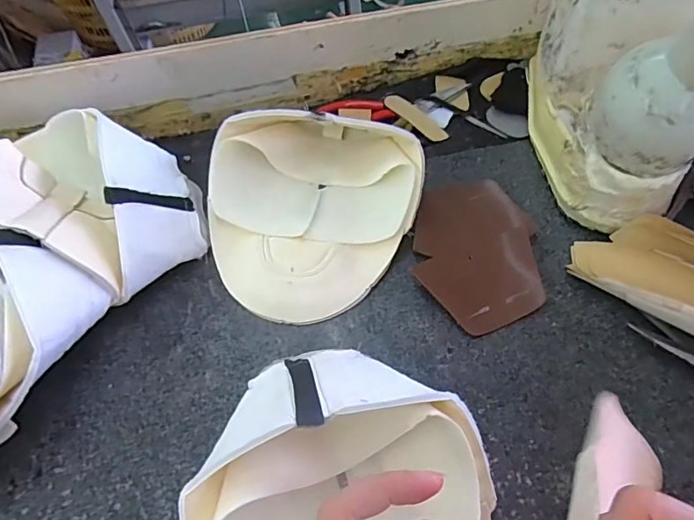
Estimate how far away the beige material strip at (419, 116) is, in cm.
53.3
